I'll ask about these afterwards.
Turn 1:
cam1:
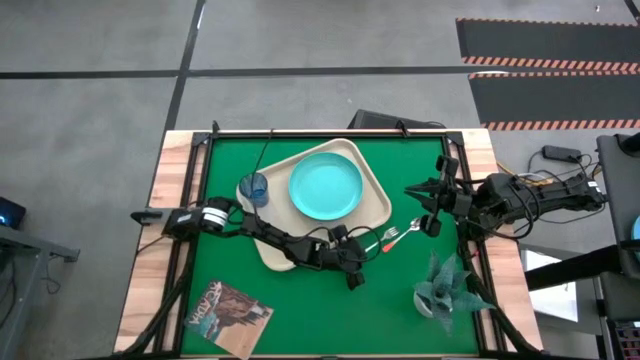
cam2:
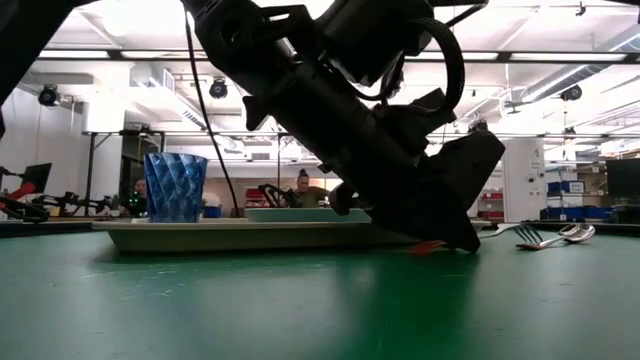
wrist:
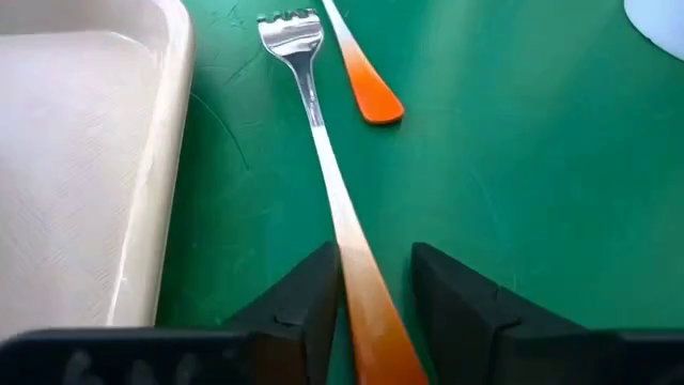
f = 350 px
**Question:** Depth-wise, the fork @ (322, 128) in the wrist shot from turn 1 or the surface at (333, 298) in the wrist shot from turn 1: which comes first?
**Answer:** surface at (333, 298) in the wrist shot from turn 1

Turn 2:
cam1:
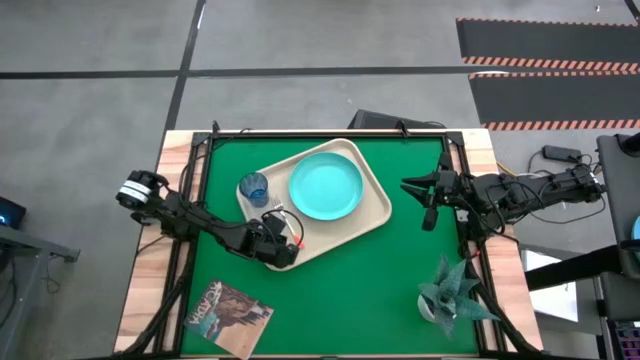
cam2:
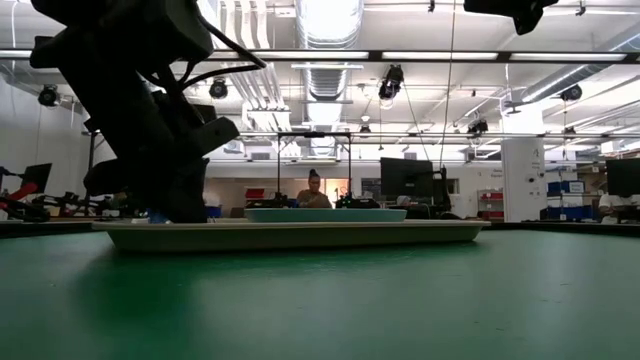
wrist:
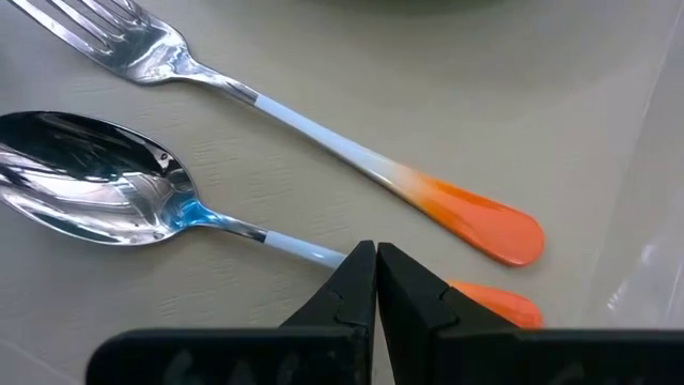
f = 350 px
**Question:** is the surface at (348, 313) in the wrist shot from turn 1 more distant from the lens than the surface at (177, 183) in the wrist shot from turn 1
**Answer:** no

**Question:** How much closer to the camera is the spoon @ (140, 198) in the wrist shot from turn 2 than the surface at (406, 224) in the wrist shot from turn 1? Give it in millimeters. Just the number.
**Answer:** 22

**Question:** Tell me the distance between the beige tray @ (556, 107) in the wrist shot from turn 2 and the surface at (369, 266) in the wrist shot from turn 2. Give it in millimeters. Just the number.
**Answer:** 115

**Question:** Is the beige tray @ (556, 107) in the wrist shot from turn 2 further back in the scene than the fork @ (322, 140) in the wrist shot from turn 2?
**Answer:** yes

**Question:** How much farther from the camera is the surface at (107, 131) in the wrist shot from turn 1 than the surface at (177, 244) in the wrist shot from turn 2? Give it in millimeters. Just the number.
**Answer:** 34

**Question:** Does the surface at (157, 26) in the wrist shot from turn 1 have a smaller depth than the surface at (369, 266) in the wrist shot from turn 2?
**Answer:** no

